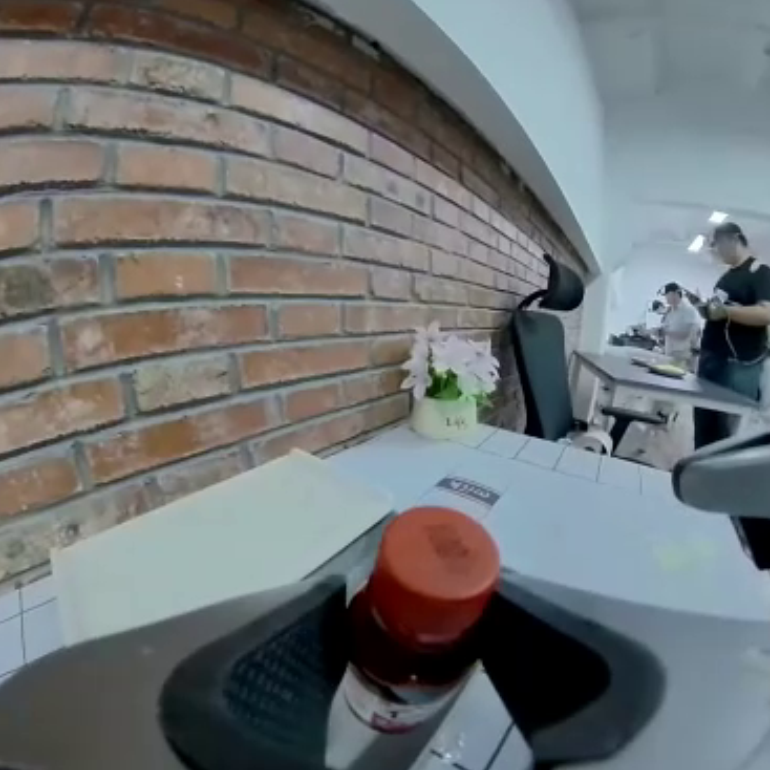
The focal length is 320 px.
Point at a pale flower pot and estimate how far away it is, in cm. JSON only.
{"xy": [433, 418], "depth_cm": 56.8}
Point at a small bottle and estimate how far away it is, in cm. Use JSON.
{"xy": [429, 590], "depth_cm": 6.5}
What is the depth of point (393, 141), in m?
0.454
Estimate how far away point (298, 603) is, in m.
0.072
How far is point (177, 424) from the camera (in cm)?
31.5
